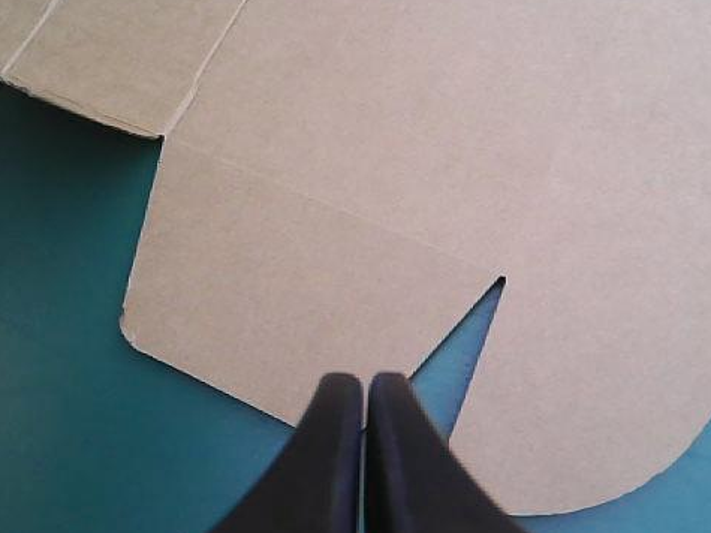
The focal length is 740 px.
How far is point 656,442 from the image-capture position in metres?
0.306

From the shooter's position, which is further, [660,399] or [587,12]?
[587,12]

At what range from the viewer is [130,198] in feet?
1.176

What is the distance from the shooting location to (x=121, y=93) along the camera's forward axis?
14.55 inches

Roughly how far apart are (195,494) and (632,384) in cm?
18.8

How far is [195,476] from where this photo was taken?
0.317 meters

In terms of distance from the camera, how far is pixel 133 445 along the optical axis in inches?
12.70

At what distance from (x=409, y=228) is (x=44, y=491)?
194 millimetres

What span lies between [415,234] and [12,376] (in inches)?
7.56

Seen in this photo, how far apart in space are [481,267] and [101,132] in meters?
0.201

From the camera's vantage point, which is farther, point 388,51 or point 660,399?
point 388,51

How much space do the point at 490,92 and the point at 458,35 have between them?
0.035 m

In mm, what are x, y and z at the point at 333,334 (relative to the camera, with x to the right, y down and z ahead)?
(-10, 30, 328)

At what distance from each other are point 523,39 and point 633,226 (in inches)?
4.35

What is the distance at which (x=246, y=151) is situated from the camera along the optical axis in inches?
14.17

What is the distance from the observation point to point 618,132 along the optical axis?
35.1 cm

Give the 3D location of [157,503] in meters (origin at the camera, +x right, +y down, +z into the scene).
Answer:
(-0.082, 0.099, 0.315)

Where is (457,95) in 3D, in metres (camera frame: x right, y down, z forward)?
(0.050, -0.085, 0.363)

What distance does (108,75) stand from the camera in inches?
14.64

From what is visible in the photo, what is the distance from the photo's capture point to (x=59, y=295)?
0.346m
